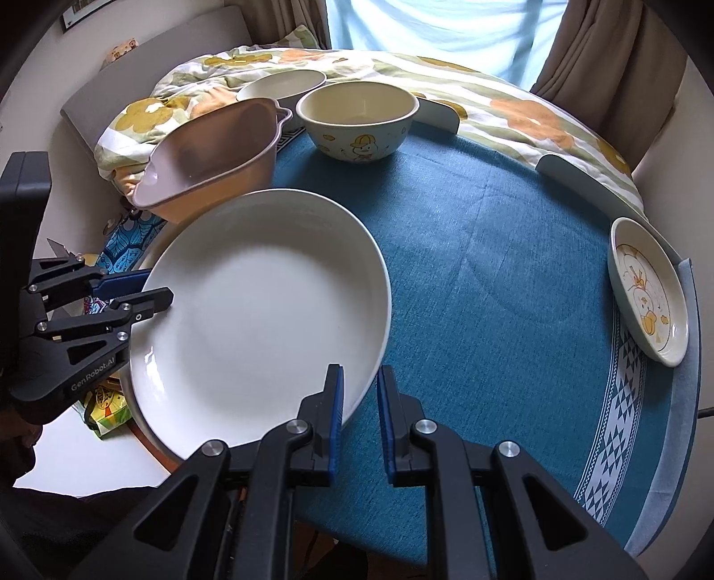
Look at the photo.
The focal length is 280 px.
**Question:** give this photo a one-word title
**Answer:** tableware

**Question:** distance camera the shallow cream bowl at column 281, row 85
No need to be exact. Reply in plain English.
**Answer:** From where the picture was taken, the shallow cream bowl at column 281, row 85 is about 10 inches away.

**Question:** is the white plate at column 263, row 339 behind the blue tablecloth at column 491, row 268 depth-wise
Reply YES or NO.
**Answer:** NO

**Question:** Say the depth of the spot at pixel column 491, row 350. No need to be exact. Reply in plain English.
**Answer:** Judging by eye, the spot at pixel column 491, row 350 is 6 inches from the camera.

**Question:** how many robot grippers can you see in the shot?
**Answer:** there are two grippers, one at the left and one at the bottom.

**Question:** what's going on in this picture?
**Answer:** two black grippers are at a table with a blue cloth, one of them by a big white plate, with several bowls and a bed with a floral cover behind.

